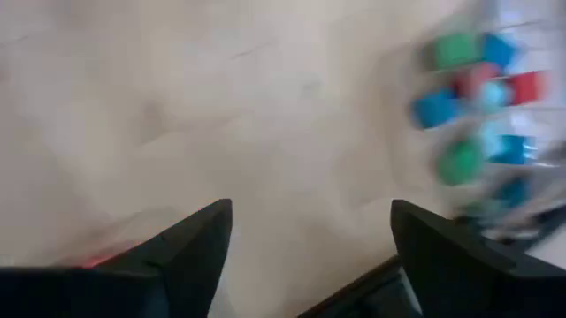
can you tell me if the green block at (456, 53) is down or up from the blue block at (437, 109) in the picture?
Up
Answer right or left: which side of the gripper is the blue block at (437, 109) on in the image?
Right
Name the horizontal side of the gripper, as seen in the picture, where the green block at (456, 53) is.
Right
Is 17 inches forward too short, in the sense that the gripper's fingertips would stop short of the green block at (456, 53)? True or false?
False
